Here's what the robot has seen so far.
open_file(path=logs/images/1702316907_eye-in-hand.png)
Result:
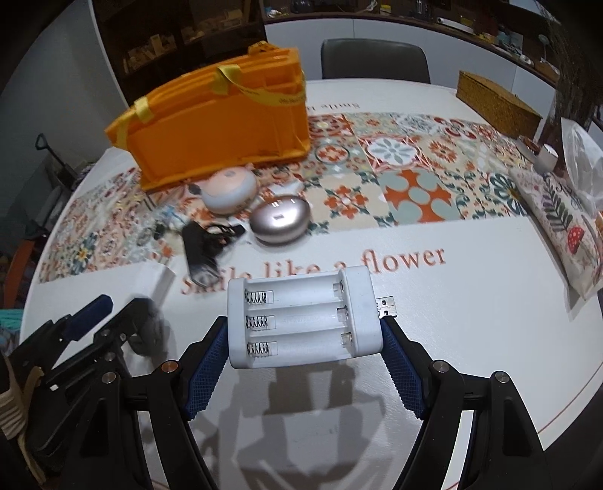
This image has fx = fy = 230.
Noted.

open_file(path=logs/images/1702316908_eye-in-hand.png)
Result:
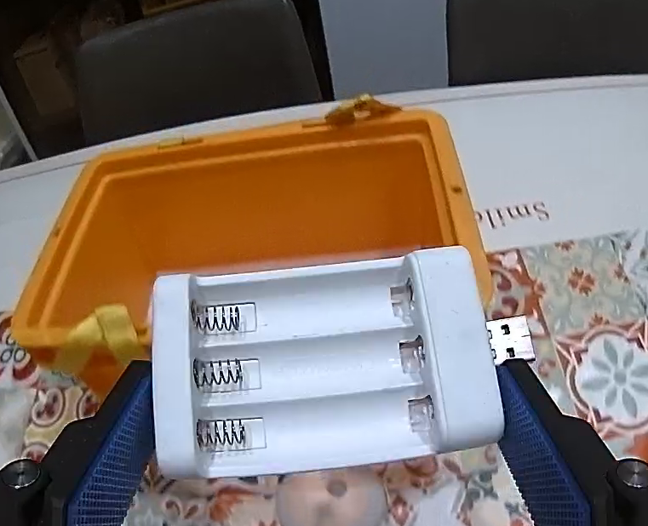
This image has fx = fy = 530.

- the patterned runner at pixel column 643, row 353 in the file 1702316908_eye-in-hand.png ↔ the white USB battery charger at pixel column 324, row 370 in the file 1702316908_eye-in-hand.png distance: 371 millimeters.
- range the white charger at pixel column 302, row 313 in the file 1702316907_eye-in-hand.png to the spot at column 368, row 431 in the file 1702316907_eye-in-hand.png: 120 millimeters.
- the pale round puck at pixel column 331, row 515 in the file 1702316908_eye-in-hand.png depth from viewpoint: 307 millimeters.
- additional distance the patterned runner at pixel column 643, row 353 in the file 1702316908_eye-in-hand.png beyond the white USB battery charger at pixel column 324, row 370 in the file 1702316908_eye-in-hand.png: 257 millimeters.
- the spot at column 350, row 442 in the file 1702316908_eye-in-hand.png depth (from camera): 108 millimeters.
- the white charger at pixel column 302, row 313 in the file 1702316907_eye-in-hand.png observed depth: 114 millimeters.
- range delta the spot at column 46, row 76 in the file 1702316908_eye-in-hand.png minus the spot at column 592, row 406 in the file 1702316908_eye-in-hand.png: 860 millimeters.
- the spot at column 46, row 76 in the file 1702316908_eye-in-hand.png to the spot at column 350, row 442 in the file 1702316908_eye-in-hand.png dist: 1444 millimeters.
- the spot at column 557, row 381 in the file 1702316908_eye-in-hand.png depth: 375 millimeters.
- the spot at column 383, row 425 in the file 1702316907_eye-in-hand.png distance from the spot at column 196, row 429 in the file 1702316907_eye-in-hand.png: 158 millimeters.
